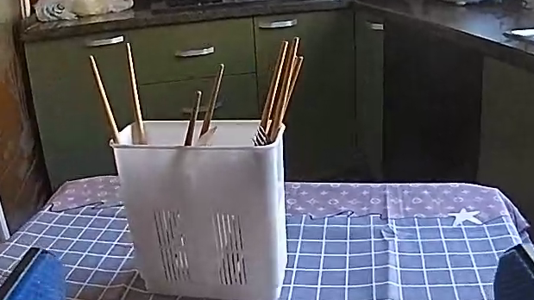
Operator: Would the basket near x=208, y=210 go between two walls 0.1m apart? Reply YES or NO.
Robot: NO
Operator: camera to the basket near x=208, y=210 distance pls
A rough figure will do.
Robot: About 17in from the camera.
